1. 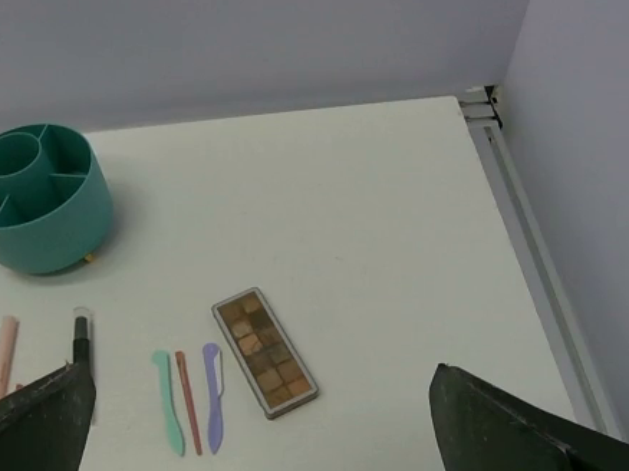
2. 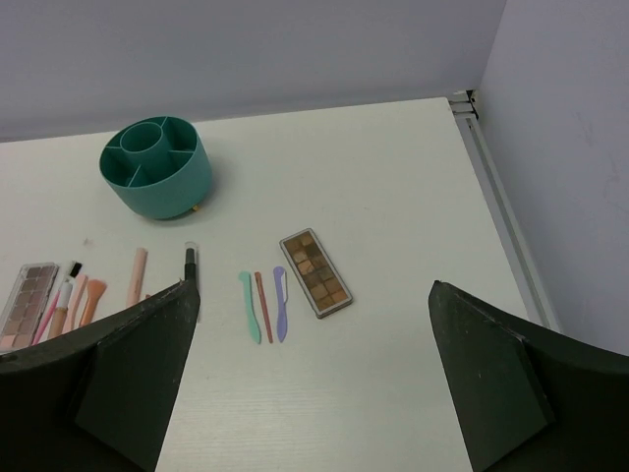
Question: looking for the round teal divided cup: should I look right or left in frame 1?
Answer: Left.

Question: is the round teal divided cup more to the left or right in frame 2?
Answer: Left.

